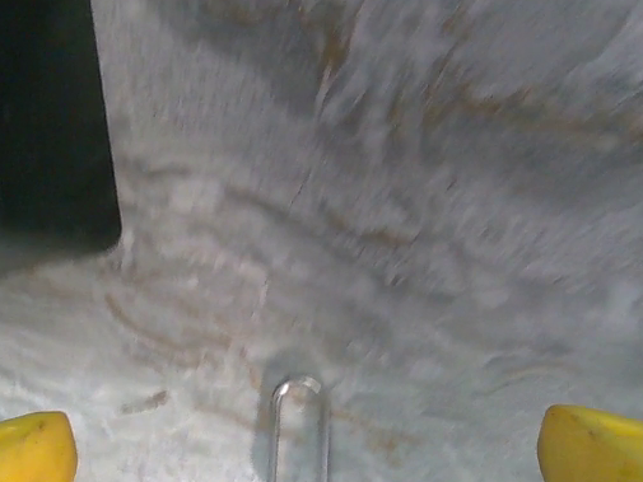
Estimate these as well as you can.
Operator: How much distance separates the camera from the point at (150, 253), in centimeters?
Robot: 21.4 centimeters.
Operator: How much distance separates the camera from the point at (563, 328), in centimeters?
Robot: 18.3 centimeters.
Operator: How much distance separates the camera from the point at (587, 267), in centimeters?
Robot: 18.3 centimeters.
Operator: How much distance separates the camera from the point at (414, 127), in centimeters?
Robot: 19.8 centimeters.
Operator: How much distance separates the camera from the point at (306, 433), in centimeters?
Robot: 19.8 centimeters.
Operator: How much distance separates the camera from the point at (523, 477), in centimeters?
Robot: 18.2 centimeters.
